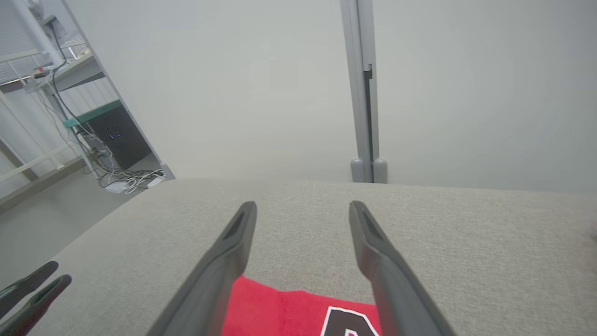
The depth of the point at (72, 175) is 205 centimeters.
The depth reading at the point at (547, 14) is 38 centimeters.
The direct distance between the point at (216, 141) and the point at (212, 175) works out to 19 centimeters.
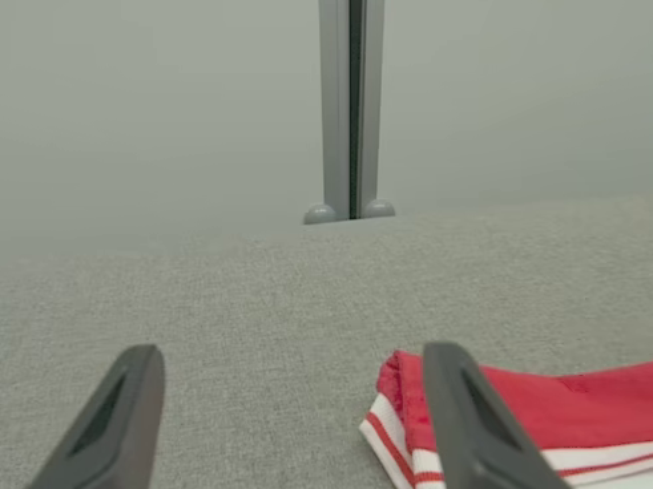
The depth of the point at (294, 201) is 77 centimeters.
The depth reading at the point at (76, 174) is 70 centimeters.
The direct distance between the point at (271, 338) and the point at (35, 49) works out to 49 centimeters.
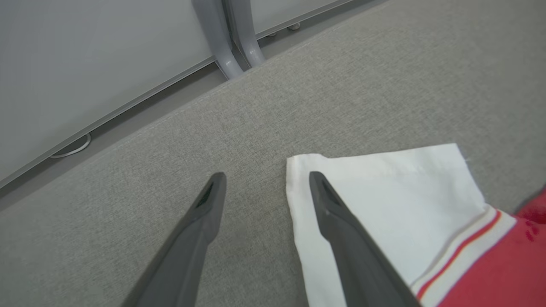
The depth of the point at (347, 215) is 8 centimeters.
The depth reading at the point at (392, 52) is 19 centimeters.
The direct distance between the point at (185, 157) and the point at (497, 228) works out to 23 centimeters.
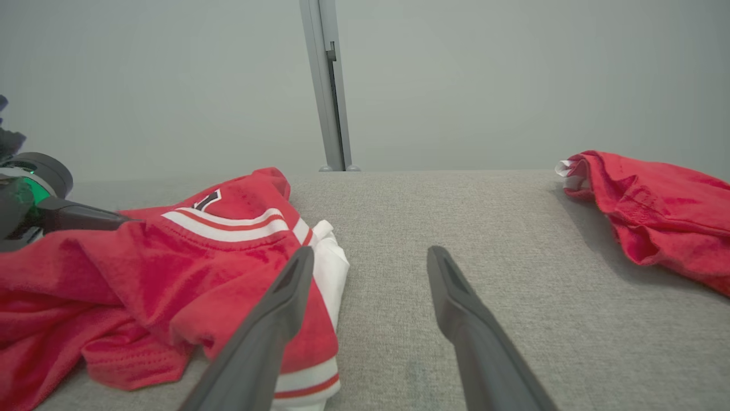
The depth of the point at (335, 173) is 35 centimeters.
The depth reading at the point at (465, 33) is 52 centimeters.
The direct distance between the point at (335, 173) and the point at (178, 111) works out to 56 centimeters.
